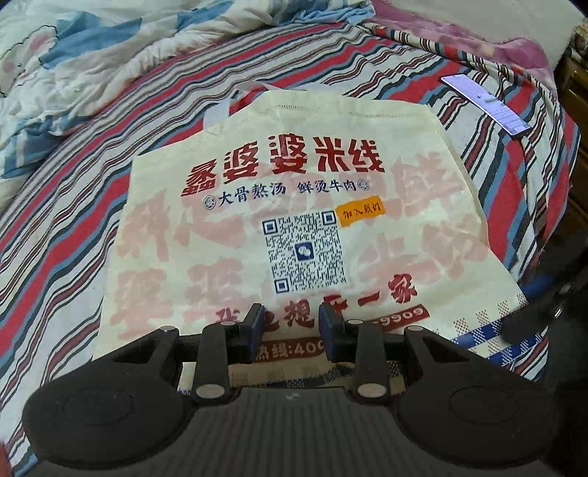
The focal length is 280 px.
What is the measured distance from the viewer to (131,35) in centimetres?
38.4

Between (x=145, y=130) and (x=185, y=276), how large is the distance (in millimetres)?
254

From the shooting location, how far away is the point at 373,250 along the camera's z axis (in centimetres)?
17.0

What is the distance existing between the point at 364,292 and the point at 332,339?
0.06m

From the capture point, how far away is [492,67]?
1.052 ft

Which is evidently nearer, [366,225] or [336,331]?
[336,331]

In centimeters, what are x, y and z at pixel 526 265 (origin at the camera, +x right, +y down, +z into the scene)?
(19.8, 1.6, 16.9)

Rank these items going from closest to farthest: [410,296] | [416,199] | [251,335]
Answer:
1. [251,335]
2. [410,296]
3. [416,199]

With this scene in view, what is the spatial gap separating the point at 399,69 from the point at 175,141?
342 mm

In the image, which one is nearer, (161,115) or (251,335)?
(251,335)

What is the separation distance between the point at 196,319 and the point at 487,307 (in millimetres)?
179

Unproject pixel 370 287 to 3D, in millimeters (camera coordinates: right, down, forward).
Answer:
(48, 25, 162)

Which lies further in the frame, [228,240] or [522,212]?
[522,212]

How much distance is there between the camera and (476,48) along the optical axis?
1.343 ft

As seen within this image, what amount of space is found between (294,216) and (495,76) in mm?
486

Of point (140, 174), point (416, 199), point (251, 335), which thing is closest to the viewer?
point (251, 335)

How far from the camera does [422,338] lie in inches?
3.39

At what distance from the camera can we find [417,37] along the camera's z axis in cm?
41.4

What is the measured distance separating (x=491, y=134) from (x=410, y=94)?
11.4 cm

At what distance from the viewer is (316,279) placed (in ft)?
0.54

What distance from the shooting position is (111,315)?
160 millimetres

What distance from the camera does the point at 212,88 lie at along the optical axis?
34.4 centimetres

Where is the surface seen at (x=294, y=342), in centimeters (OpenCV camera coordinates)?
(0.2, 5.3, 14.5)
